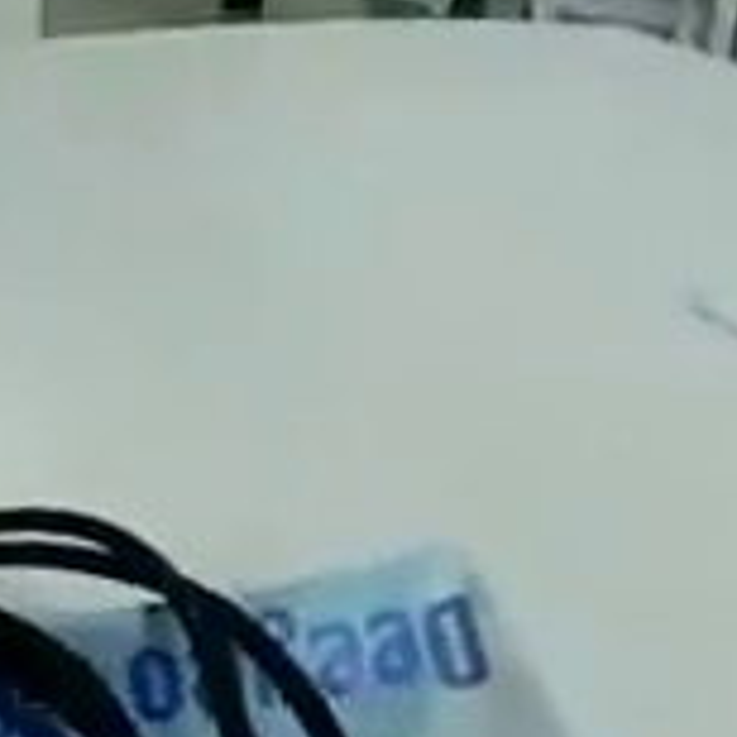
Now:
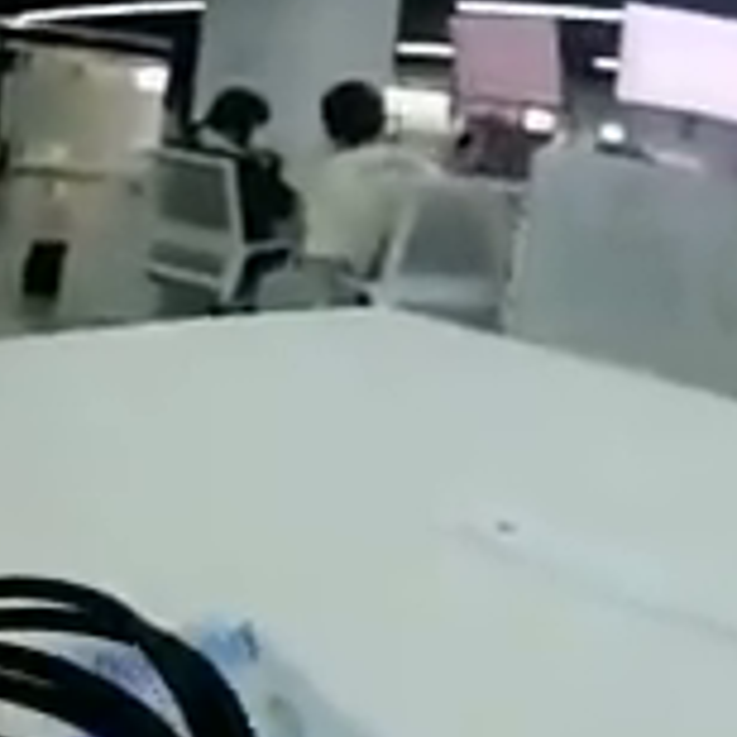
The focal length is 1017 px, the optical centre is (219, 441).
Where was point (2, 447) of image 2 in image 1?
[120, 167]
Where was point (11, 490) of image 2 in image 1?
[116, 232]
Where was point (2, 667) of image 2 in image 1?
moved
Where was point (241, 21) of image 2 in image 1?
out of view
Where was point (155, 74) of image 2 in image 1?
out of view
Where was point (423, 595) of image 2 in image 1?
out of view
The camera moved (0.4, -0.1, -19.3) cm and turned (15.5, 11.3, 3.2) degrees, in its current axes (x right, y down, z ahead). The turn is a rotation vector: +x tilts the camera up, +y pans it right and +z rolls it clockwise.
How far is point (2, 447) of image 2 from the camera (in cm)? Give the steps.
In image 1: (120, 167)
Lens distortion: too large to triangulate
Estimated depth ≈ 61.0 cm
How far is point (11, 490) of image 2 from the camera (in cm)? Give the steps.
In image 1: (116, 232)
Lens distortion: small
Corrected for the turn = (116, 232) rotated by (-15.5, -11.3, -3.2) degrees = (-95, 520)
Disparity in x = -95 - 11 = -106 px
Pixels from centre = -95 - 219 = -314 px
Depth = (focal length × move right - pixels from centre × move ahead) / disparity = (1017 × 0.4 - (-314) × (-19.3)) / (-106) = (406.8 - 6060.2) / (-106) = -5653.4 / (-106) = 53.3 cm
